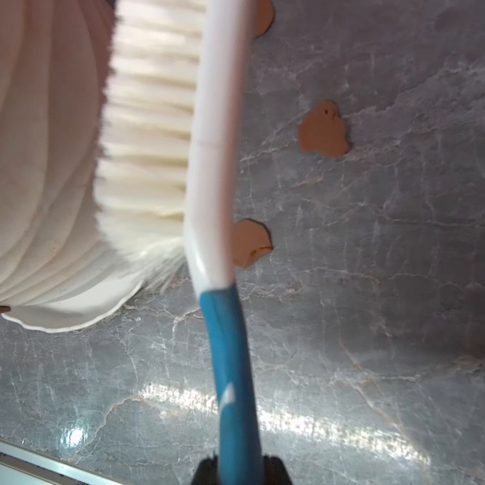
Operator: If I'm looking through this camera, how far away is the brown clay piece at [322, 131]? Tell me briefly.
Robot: That's 20.7 centimeters.
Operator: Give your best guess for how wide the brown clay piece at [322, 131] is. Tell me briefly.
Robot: About 2.8 centimeters.
